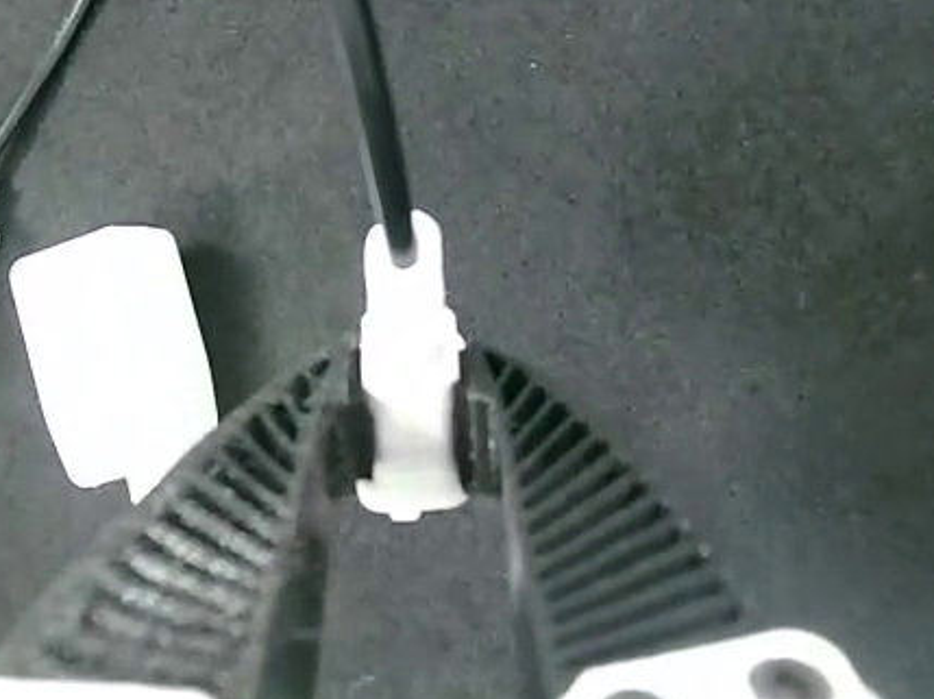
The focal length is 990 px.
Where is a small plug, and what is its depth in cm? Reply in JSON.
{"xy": [406, 356], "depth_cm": 12.4}
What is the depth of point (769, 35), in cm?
18.6
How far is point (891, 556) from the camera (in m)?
0.16
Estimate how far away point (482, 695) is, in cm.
18.1
